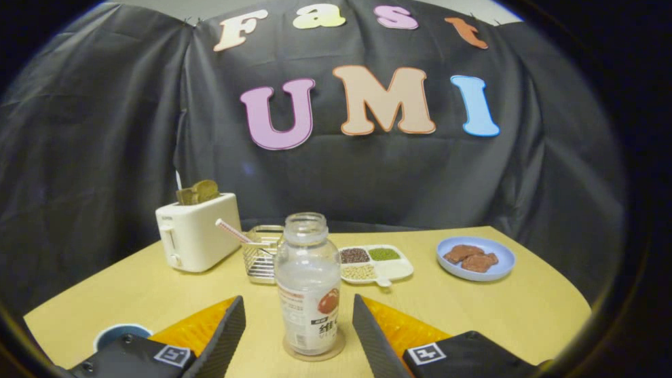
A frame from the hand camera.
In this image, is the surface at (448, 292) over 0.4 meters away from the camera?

nope

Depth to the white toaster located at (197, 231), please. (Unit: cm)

Close to 36.7 centimeters.

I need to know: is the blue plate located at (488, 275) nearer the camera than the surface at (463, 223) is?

yep

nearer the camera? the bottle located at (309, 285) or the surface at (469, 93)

The nearer one is the bottle located at (309, 285).

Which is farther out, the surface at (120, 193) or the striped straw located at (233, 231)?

I'd go with the surface at (120, 193).

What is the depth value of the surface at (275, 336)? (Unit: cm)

Maybe 20.9 centimeters.

